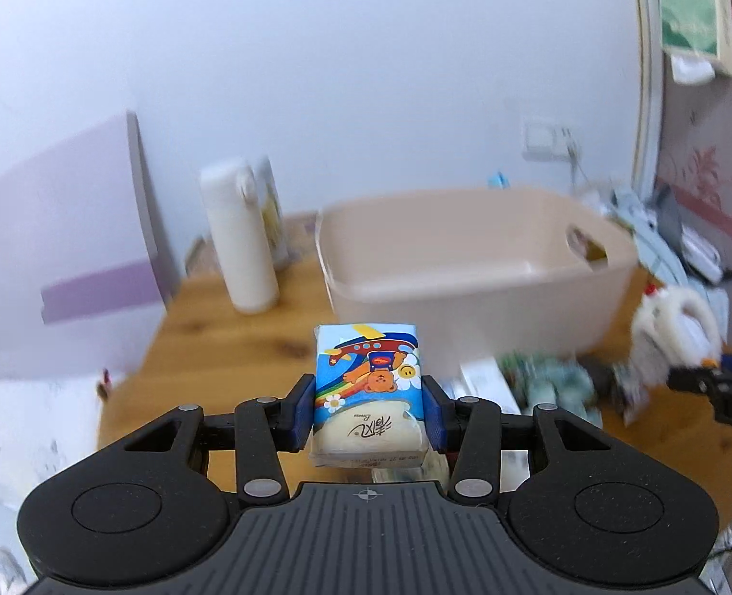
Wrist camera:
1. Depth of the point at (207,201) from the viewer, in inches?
13.7in
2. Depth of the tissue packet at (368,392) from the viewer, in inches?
5.1in
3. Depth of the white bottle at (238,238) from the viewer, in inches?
14.7in
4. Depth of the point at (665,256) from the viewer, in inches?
17.9in
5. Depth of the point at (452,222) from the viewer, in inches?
16.2in
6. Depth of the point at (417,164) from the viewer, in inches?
26.2in
